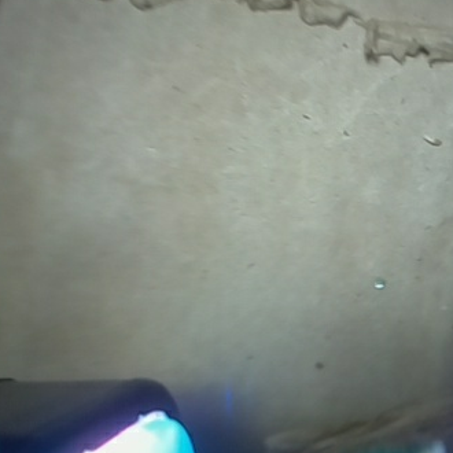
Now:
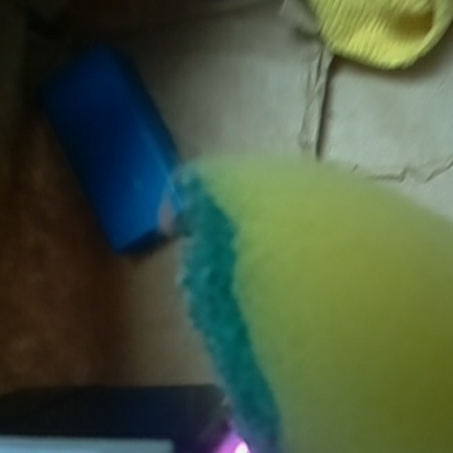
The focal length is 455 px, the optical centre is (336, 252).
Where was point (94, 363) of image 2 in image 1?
out of view
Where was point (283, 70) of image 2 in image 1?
out of view
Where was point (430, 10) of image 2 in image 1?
out of view
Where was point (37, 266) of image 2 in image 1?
out of view
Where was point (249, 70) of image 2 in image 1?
out of view
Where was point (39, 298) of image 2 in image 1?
out of view
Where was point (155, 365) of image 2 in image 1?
out of view
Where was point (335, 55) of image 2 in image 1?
out of view
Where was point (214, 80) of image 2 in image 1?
out of view
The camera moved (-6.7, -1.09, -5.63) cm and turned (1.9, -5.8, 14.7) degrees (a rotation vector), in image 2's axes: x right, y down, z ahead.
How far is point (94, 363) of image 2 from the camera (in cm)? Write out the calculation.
Match in image 1: out of view, so can't triangulate
Depth: about 15.7 cm
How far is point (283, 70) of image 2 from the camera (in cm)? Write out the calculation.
Match in image 1: out of view, so can't triangulate
Depth: about 14.8 cm
